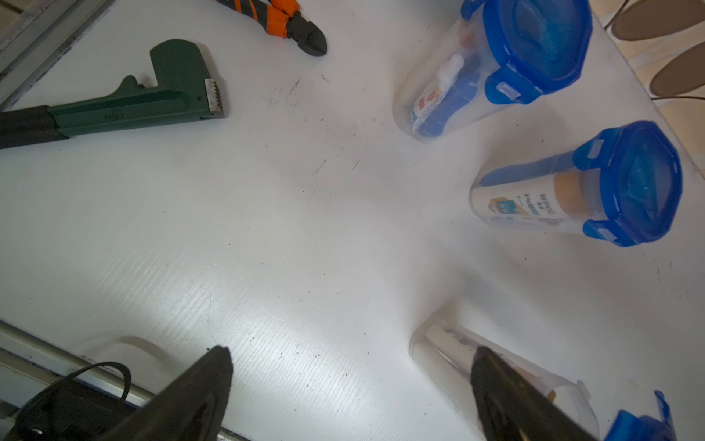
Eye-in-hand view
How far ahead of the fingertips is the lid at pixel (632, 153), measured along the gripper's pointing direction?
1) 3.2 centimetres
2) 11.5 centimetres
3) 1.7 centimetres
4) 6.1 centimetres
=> 2) 11.5 centimetres
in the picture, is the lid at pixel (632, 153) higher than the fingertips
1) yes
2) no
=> 1) yes
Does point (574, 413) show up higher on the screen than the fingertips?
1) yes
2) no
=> 2) no
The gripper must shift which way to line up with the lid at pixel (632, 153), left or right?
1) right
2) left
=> 1) right
